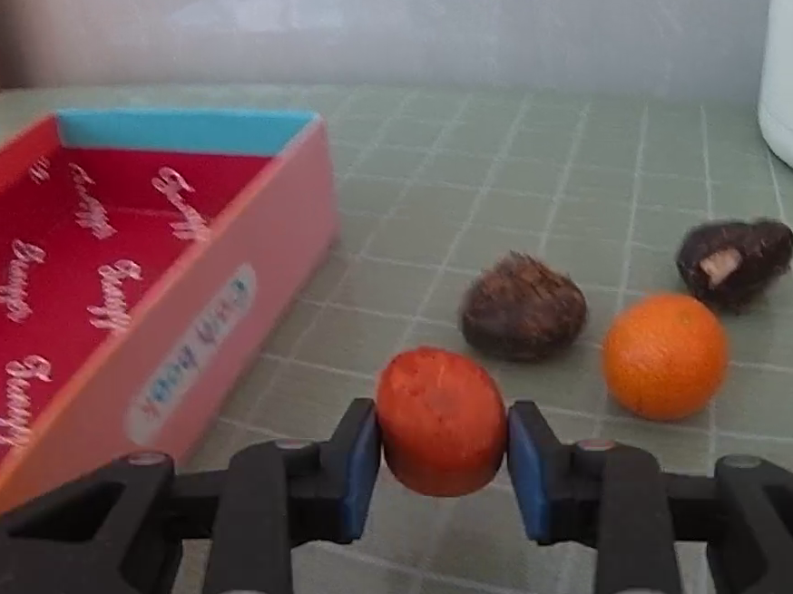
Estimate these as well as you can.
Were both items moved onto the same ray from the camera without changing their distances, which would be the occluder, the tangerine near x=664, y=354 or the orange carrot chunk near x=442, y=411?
The orange carrot chunk.
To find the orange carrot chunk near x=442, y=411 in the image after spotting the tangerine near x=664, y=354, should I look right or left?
Left.
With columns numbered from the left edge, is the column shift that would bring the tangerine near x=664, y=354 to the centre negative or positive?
Negative.
